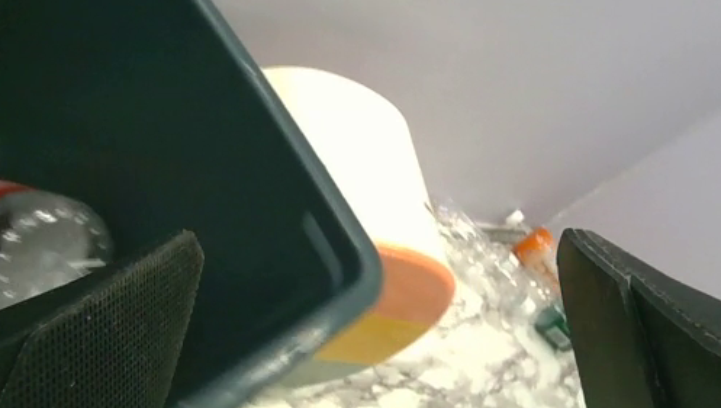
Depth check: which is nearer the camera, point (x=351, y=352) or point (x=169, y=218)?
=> point (x=169, y=218)
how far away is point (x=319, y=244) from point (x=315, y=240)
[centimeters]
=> 0.3
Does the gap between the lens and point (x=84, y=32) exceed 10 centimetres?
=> Yes
